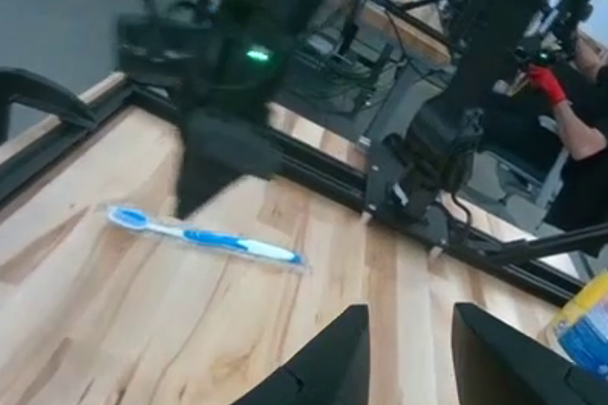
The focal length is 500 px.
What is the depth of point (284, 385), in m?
0.068
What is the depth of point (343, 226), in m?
0.608
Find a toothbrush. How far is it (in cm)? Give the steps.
Position in the image: (130, 218)
Endpoints: (107, 212), (302, 261)
Apparent size = √((302 − 107)² + (261 − 212)²) = 201 px
True size ≈ 18.6 cm
Depth = focal length × true size / apparent size = 500 × 18.6 / 201 = 46.3 cm
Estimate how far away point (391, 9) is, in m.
1.769
